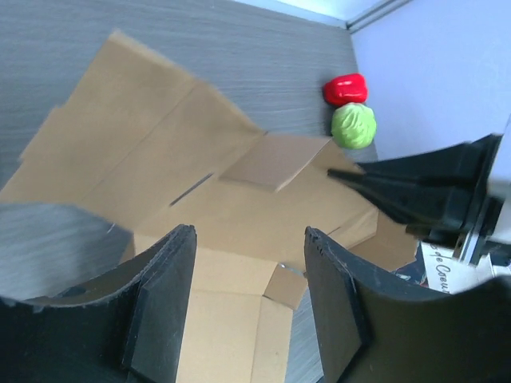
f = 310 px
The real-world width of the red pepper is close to 5.6 cm.
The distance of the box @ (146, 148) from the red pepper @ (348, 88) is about 53.8 cm.
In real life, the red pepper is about 9.1 cm long.
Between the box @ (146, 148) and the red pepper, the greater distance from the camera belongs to the red pepper.
